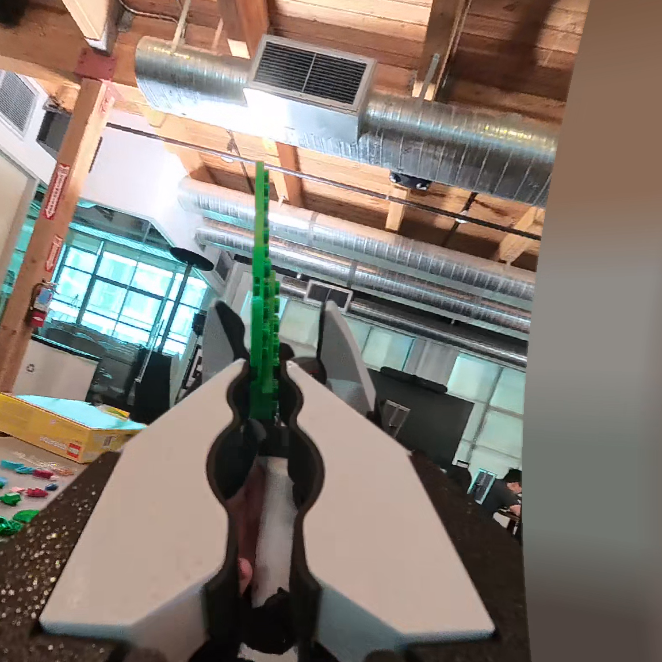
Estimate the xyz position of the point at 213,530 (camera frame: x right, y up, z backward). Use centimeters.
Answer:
(-2.0, -3.4, -7.1)

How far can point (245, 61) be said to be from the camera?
310.5cm

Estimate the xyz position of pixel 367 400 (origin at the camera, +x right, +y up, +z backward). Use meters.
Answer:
(0.014, -0.032, -0.198)

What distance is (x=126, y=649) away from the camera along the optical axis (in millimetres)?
52

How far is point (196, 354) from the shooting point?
2.96 metres

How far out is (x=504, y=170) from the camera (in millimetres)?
3030

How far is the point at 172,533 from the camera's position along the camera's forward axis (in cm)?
6.9

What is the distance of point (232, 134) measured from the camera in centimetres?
516.4

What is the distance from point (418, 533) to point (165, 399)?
8.068ft

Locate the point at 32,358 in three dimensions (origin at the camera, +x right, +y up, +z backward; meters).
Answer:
(-3.038, -0.294, -4.307)

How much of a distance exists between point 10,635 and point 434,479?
0.243 ft

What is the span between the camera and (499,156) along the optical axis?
2976 millimetres

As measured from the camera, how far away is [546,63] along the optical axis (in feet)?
11.18

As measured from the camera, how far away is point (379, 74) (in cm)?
376.6
